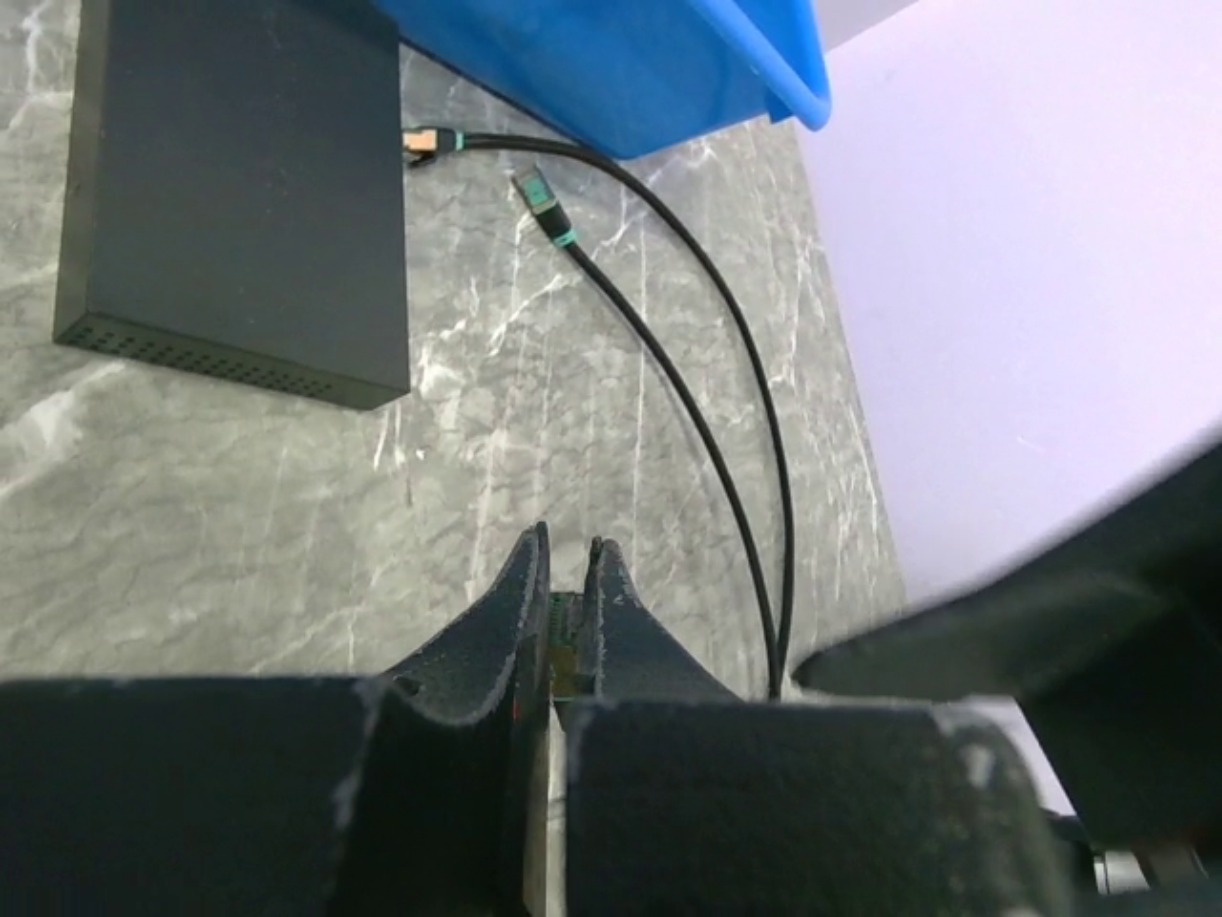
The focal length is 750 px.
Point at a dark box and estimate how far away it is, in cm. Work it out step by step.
Location: (235, 253)
Edges: (65, 204), (401, 204)
Size in pixels = 401 − 65 = 336 px
Actual size ≈ 10.4 cm
Distance = focal length × actual size / size in pixels = 750 × 10.4 / 336 = 23.2 cm
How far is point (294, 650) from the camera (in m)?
0.23
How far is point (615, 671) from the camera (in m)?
0.08
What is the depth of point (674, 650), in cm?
8.9
